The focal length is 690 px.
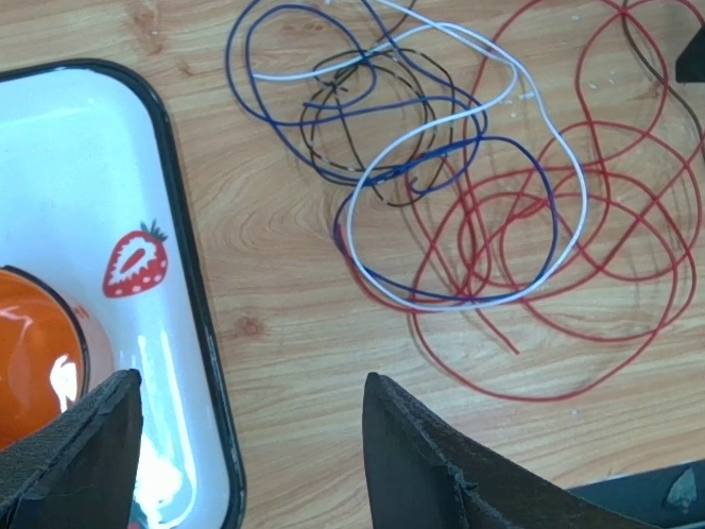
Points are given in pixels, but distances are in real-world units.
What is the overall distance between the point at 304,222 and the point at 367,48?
0.103 m

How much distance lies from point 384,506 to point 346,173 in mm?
270

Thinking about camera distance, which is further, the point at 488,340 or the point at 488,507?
the point at 488,340

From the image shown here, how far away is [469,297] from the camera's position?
370mm

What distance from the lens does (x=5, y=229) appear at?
1.101ft

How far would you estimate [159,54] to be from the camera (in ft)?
1.199

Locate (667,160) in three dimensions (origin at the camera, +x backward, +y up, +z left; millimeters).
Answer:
(-409, 56, -171)

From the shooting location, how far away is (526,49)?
403 millimetres

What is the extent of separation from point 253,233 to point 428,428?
0.264 m

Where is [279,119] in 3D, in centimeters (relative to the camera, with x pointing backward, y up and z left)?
(-37.2, 7.7, 4.0)

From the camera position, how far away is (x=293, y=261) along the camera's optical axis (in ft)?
1.193

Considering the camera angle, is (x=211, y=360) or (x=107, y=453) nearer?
(x=107, y=453)

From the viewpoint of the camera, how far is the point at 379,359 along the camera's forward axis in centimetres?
36.5

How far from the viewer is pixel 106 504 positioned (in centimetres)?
10.7

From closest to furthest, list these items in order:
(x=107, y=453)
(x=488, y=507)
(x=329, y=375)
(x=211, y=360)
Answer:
1. (x=488, y=507)
2. (x=107, y=453)
3. (x=211, y=360)
4. (x=329, y=375)

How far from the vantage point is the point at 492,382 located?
375mm

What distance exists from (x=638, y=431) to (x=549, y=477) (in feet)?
0.179

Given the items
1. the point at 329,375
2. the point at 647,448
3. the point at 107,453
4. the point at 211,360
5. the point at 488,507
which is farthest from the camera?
the point at 647,448

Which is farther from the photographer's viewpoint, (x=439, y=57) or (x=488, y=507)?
(x=439, y=57)

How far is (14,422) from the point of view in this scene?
1.042 feet

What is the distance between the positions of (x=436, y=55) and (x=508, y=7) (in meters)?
0.050

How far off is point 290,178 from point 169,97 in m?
0.078

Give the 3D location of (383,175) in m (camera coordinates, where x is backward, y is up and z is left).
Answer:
(-0.357, 0.044, -0.014)
